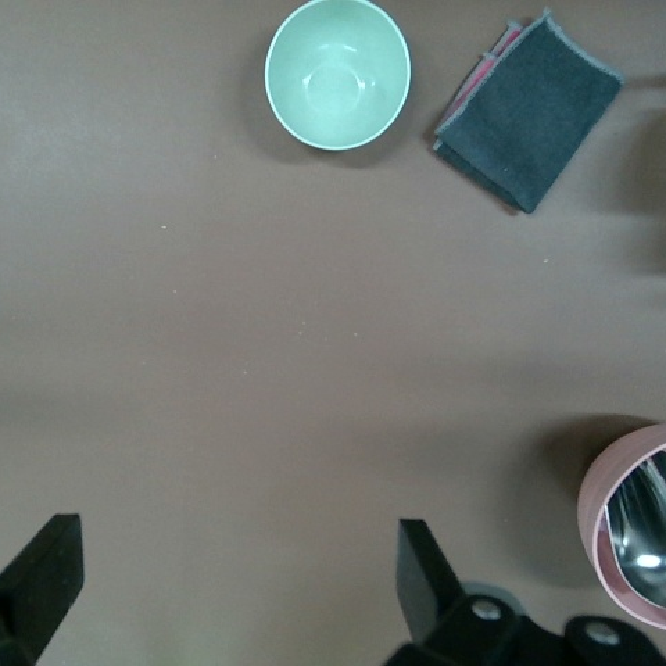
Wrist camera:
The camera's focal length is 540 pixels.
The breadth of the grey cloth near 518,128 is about 14.3 centimetres.
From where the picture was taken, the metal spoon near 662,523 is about 50.0 centimetres away.
